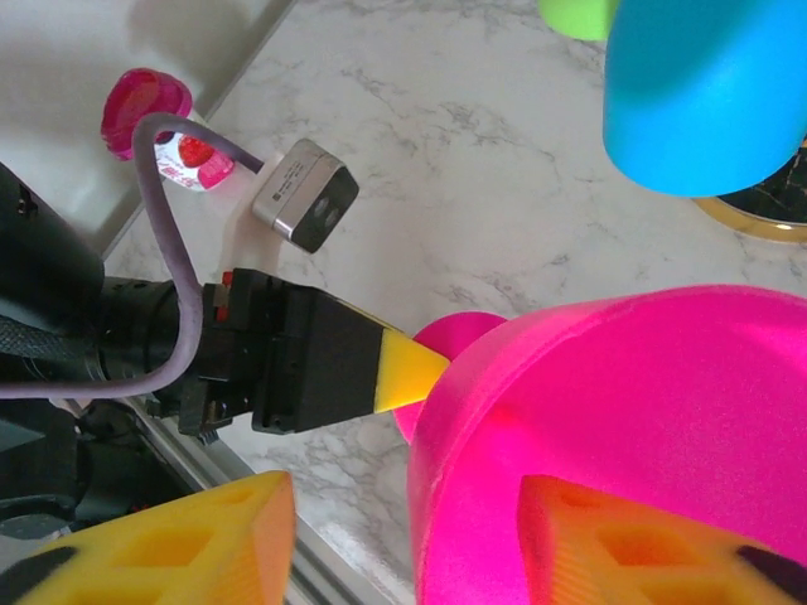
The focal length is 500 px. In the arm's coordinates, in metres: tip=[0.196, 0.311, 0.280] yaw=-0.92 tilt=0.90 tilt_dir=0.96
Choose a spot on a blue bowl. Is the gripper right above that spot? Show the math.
Blue bowl: at (704, 116)
Spot straight below the gripper: (554, 518)
Error right in the image ≈ 0.088 m
Error up in the image ≈ 0.132 m
Image right, in the arm's axes = (cos(yaw), sin(yaw)) = (cos(-0.92), sin(-0.92)) = (0.606, -0.796)
Image up, in the arm's axes = (-sin(yaw), cos(yaw)) = (0.796, 0.606)
Move = error right × image right + error up × image up = 0.088 × (0.606, -0.796) + 0.132 × (0.796, 0.606) = (0.158, 0.010) m
Goal = tip + move = (0.196, 0.311) + (0.158, 0.010) = (0.354, 0.321) m
Length of the move = √(0.158² + 0.010²) = 0.158 m
Lined up (within 0.02 m)? 0.158 ≥ 0.02, so no
